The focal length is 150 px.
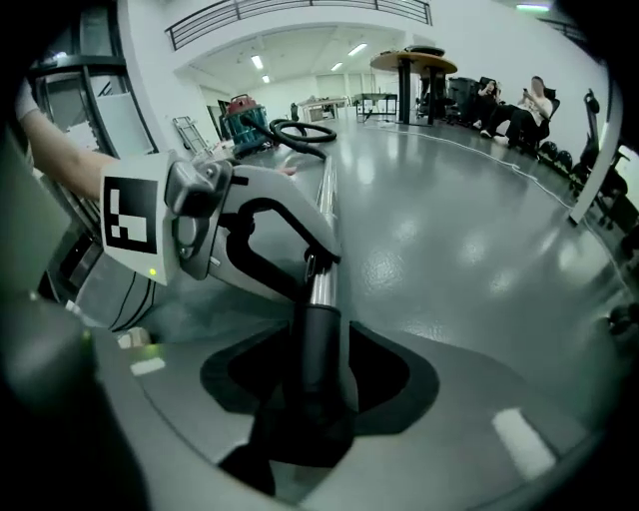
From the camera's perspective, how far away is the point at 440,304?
157mm

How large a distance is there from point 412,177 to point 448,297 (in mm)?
363

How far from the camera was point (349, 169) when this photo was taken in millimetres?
465

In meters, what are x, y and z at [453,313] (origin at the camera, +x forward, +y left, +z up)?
(0.144, -0.168, -0.080)

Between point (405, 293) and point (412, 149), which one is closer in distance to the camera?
point (405, 293)

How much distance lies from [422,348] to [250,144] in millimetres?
1244

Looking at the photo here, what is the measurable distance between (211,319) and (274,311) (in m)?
0.12

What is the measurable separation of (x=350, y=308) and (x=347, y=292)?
0.02 metres

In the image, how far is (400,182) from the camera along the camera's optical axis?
36.3cm

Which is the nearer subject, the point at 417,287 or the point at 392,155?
the point at 417,287

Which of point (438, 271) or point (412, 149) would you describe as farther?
point (412, 149)

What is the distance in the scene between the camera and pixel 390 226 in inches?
10.37

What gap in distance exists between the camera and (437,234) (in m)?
0.23

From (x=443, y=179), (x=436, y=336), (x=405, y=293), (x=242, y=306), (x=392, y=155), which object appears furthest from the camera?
(x=392, y=155)

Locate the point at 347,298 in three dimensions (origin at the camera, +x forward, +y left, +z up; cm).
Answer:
(19.4, -3.7, -6.5)

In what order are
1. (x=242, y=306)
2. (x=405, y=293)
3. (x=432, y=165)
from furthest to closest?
1. (x=432, y=165)
2. (x=242, y=306)
3. (x=405, y=293)

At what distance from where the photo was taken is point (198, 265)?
5.99 inches

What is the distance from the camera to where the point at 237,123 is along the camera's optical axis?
744 mm

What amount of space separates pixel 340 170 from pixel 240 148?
84.7 centimetres

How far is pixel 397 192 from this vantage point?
1.090 feet

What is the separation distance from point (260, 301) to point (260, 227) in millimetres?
192

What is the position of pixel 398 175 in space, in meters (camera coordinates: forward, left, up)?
(0.390, -0.233, 0.222)

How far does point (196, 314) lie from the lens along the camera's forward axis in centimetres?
21.4
